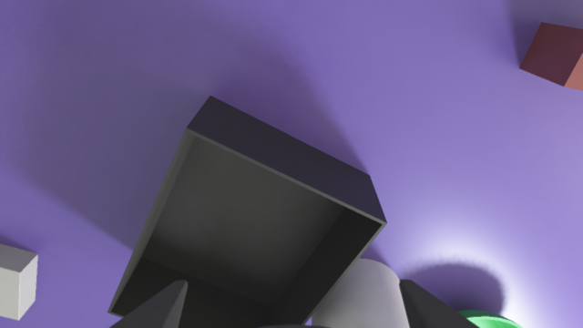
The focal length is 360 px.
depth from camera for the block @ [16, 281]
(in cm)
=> ~30.1 cm.
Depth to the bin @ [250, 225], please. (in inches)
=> ~11.6 in.
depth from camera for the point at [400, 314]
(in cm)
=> ~27.0 cm.
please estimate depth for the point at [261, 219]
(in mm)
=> ~293 mm.
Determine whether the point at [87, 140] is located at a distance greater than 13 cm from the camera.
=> Yes.
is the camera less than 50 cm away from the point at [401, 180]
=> Yes.
